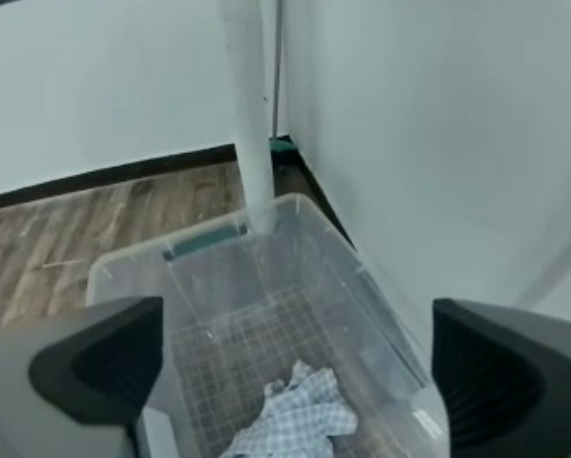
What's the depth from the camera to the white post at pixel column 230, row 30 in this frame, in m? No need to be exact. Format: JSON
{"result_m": 0.38}
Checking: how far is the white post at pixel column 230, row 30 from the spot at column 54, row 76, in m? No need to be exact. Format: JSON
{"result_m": 0.82}
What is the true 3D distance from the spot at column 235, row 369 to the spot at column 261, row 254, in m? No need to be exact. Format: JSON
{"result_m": 0.26}
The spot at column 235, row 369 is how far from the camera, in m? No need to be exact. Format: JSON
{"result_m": 0.55}
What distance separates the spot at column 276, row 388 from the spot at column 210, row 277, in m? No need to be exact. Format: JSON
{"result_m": 0.27}
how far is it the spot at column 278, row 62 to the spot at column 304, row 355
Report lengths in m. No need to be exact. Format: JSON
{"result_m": 0.97}
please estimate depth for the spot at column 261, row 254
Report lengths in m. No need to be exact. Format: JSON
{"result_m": 0.59}
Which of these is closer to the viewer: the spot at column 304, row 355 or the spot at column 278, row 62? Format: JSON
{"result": "spot at column 304, row 355"}
